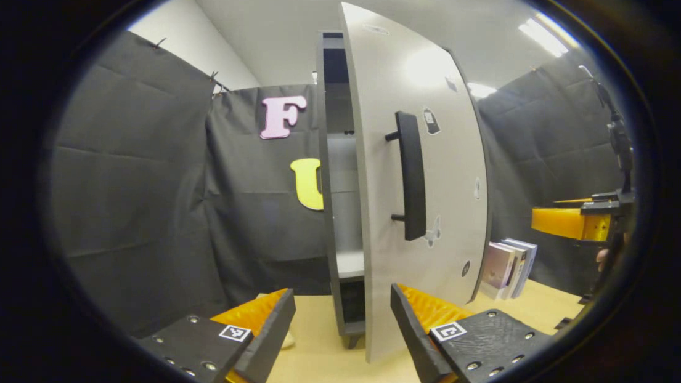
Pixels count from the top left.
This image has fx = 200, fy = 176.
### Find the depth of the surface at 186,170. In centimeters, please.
Around 79.0 cm.

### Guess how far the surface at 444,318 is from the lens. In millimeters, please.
About 79 mm.

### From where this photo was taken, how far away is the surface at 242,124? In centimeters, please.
Roughly 98.3 cm.

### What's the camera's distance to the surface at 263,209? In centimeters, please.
95.5 cm from the camera.

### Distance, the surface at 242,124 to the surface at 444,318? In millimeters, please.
Roughly 1218 mm.

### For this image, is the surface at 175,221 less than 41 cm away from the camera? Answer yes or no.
No.

